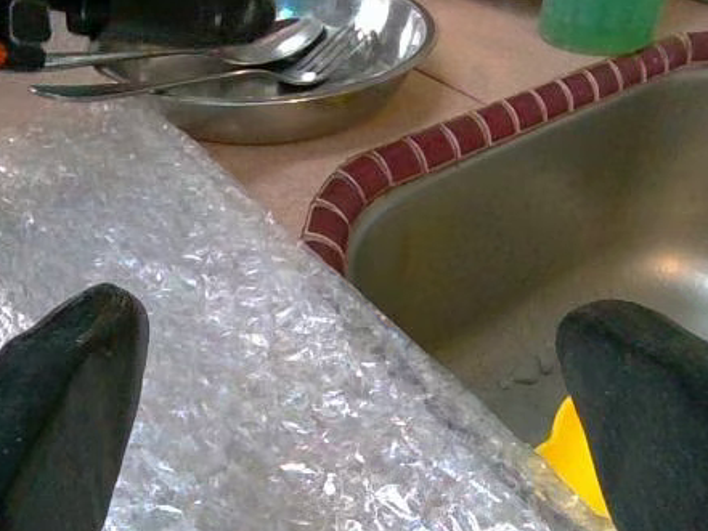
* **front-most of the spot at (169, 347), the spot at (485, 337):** The spot at (169, 347).
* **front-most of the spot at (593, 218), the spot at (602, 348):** The spot at (602, 348).
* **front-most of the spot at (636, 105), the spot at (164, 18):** The spot at (164, 18).
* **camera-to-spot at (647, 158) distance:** 0.377 m.
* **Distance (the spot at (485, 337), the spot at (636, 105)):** 0.147 m.
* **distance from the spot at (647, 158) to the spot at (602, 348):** 0.322 m.
